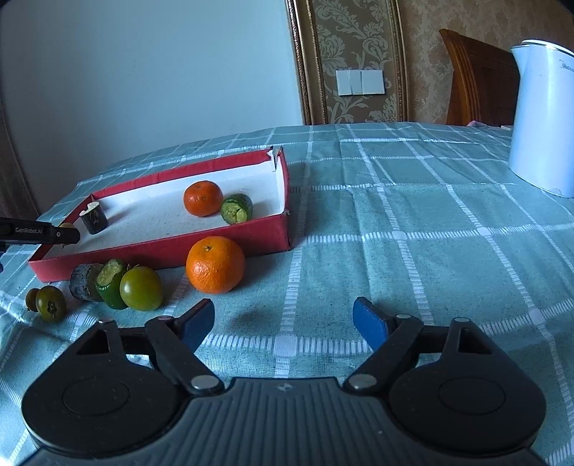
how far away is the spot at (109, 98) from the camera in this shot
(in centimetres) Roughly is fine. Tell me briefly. From where the picture was taken, the spot at (109, 98) is about 71 cm away.
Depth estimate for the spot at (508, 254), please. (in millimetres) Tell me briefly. The spot at (508, 254) appears at a camera distance of 173 mm.
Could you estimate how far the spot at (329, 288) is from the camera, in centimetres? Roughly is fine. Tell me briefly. The camera sees the spot at (329, 288) at a depth of 18 cm.
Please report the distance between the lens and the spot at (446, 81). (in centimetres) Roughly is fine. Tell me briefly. The distance between the lens and the spot at (446, 81) is 83 cm.
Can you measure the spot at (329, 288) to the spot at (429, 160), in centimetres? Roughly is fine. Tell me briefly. Straight-line distance, the spot at (329, 288) to the spot at (429, 160): 31 cm.
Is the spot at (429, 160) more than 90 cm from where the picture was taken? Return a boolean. False
